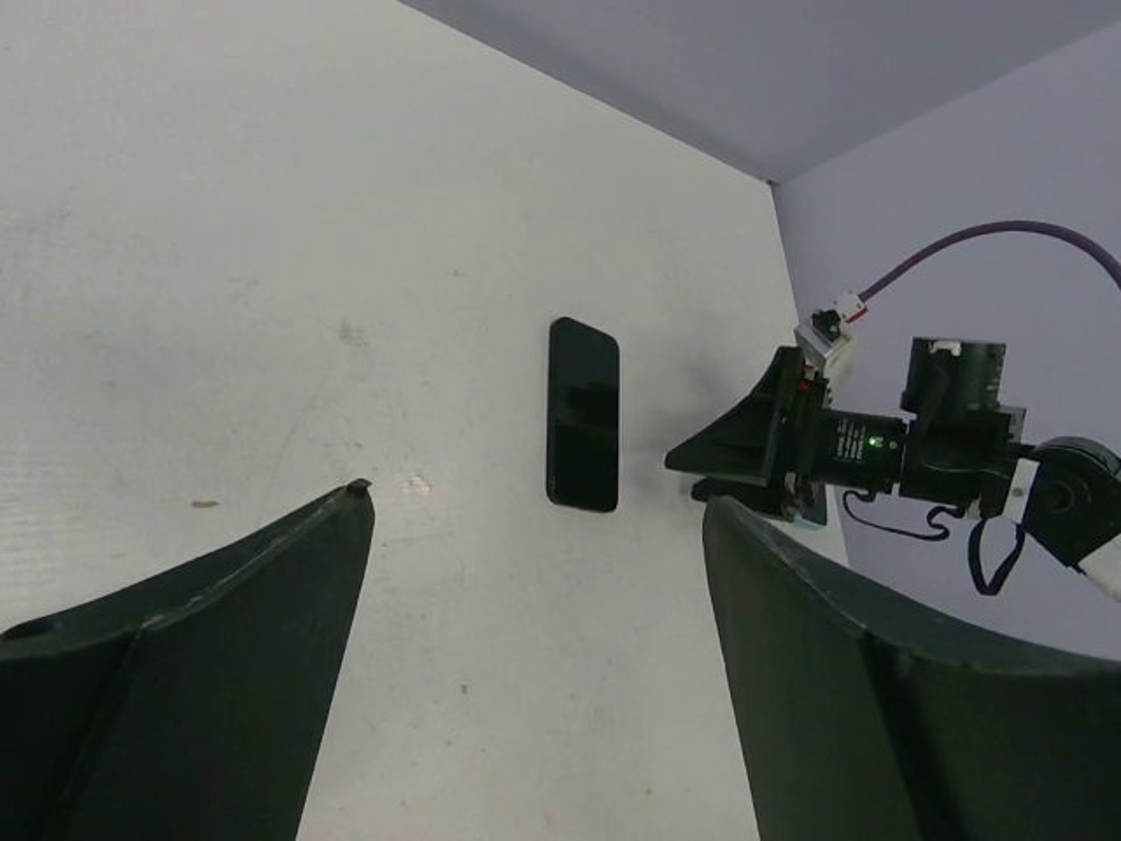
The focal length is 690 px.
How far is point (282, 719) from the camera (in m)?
0.106
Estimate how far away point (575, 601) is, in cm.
49.3
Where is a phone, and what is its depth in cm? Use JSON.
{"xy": [582, 463], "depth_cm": 51.8}
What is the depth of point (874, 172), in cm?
83.8
